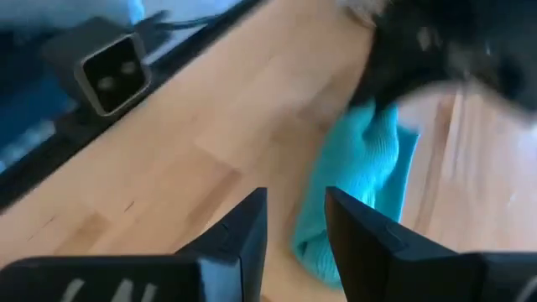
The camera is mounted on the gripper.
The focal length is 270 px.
how far to the teal towel at pixel <362, 164> from the fingertips
Answer in mm.
84 millimetres
